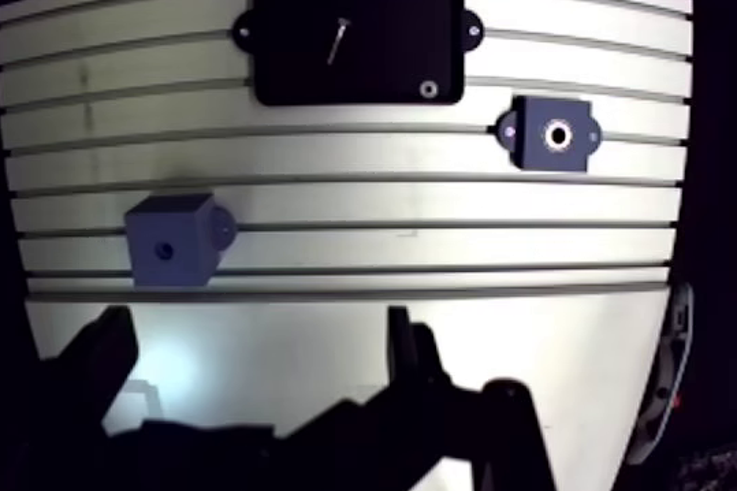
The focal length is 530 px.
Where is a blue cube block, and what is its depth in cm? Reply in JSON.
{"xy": [179, 224], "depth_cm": 46.4}
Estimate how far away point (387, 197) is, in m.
0.533
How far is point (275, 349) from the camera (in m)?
0.574
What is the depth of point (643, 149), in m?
0.516
